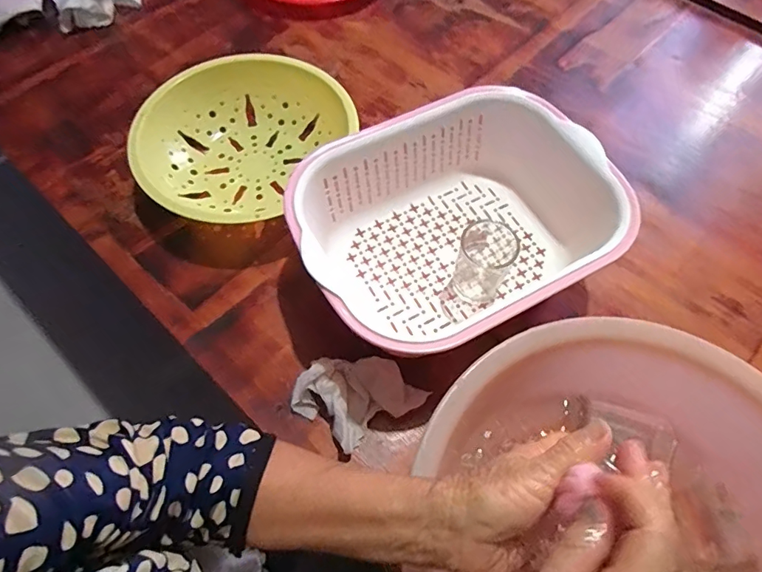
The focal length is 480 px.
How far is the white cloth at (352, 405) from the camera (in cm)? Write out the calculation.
Opposite edges: (290, 407), (430, 394)
Physical span ≈ 13.4 cm
Apparent span = sqrt((430 - 290)^2 + (407 - 394)^2) = 141 px
Distance from the camera = focal length * physical span / apparent span = 480 * 13.4 / 141 = 45.6 cm
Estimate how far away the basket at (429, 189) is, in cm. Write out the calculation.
Opposite edges: (319, 288), (597, 138)
Physical span ≈ 32.6 cm
Apparent span = sqrt((597 - 319)^2 + (288 - 138)^2) = 316 px
Distance from the camera = focal length * physical span / apparent span = 480 * 32.6 / 316 = 49.5 cm
